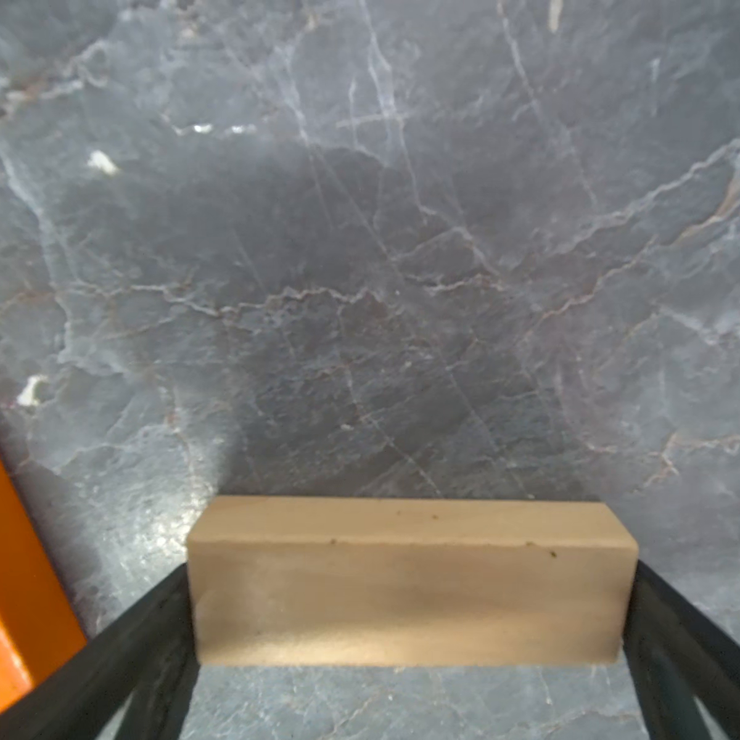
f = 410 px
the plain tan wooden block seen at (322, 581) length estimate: 8.8 cm.
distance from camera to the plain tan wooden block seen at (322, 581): 8.1 cm.
